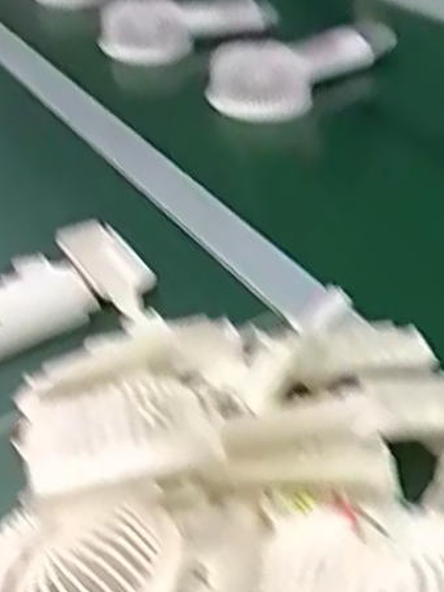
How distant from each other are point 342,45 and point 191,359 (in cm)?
49.7

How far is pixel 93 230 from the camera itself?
2.173ft

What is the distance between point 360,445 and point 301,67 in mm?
511

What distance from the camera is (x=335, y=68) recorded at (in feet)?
3.057

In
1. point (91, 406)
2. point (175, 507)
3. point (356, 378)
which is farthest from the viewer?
point (356, 378)

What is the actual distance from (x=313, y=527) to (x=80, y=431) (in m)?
0.106

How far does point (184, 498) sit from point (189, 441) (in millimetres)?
54

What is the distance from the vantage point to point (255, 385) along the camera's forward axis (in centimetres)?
52.5

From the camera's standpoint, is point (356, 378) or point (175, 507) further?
point (356, 378)

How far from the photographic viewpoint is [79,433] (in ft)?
1.247

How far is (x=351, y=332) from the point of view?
1.842 ft

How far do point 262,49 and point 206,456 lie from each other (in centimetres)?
54.5

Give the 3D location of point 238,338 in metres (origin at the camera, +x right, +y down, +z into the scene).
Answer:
(0.010, 0.025, 0.561)

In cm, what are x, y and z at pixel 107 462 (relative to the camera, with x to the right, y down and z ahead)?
(-4.8, 6.9, 38.8)

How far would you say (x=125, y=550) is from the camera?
1.186ft

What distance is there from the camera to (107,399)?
0.378m

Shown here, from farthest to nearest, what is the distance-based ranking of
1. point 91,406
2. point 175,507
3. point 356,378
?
point 356,378
point 175,507
point 91,406

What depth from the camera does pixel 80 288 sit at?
2.093 feet

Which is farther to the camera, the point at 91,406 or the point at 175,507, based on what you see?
the point at 175,507

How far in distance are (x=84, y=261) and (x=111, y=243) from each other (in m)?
0.024

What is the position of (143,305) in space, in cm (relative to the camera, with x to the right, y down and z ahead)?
(-5.2, 0.7, 63.4)

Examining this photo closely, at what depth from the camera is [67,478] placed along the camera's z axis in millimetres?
388
